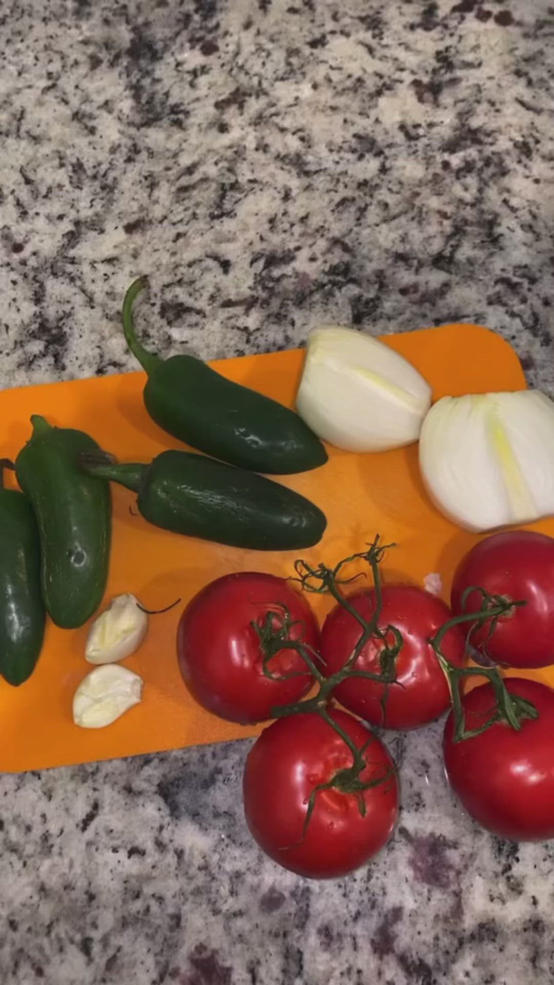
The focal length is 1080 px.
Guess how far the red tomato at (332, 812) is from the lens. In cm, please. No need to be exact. roughly 40 centimetres
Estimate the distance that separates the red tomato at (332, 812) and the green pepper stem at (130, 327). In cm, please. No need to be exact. roughly 22 centimetres
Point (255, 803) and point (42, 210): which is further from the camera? point (42, 210)
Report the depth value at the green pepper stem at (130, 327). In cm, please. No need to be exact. roughly 48 centimetres
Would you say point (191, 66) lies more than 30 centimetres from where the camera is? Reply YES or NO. YES
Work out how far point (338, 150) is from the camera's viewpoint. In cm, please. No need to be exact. roughly 52 centimetres
